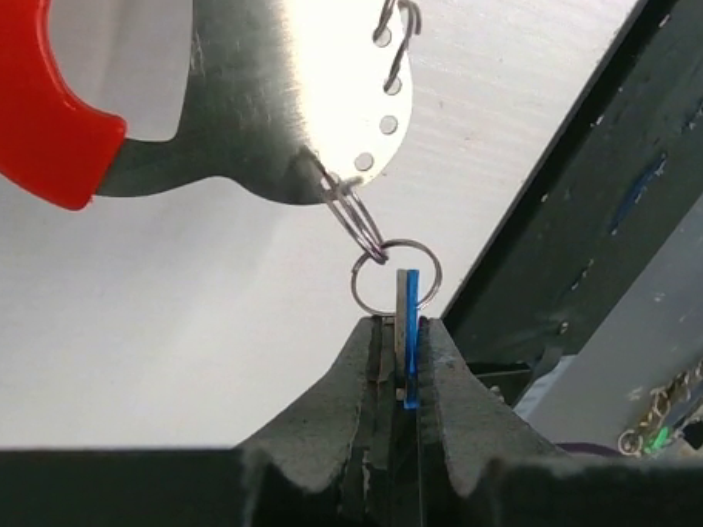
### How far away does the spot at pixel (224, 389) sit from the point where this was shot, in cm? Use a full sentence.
The distance from the camera to the spot at pixel (224, 389) is 25.7 centimetres.

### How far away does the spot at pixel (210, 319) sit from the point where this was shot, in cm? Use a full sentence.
The distance from the camera to the spot at pixel (210, 319) is 22.9 centimetres.

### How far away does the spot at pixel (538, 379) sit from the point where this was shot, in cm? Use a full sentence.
The distance from the camera to the spot at pixel (538, 379) is 40.5 centimetres.

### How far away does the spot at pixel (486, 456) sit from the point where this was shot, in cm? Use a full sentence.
The distance from the camera to the spot at pixel (486, 456) is 7.3 centimetres.

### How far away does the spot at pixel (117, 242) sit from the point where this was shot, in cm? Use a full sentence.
The distance from the camera to the spot at pixel (117, 242) is 19.1 centimetres.

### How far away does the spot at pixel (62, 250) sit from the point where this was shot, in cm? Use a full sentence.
The distance from the camera to the spot at pixel (62, 250) is 18.3 centimetres.

